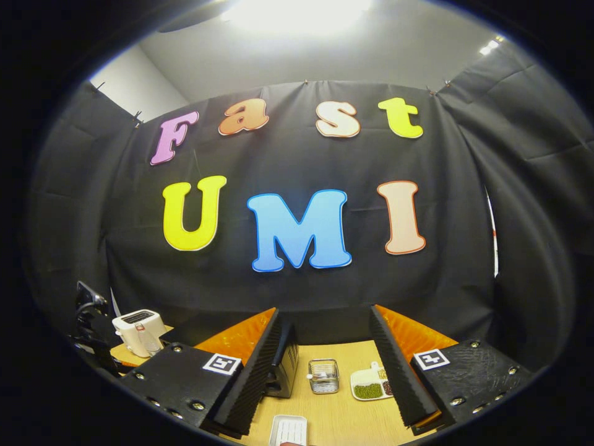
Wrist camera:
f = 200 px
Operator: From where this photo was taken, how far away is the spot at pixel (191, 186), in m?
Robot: Approximately 0.720 m
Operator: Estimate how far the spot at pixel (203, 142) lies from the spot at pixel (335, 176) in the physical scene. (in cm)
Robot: Approximately 60.4 cm
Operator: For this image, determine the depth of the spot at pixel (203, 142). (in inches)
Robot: Approximately 29.2 in
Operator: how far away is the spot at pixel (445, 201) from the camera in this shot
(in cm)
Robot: Approximately 60.0 cm
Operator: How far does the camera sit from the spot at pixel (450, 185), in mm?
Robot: Approximately 594 mm
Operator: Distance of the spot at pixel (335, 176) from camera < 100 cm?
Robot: Yes
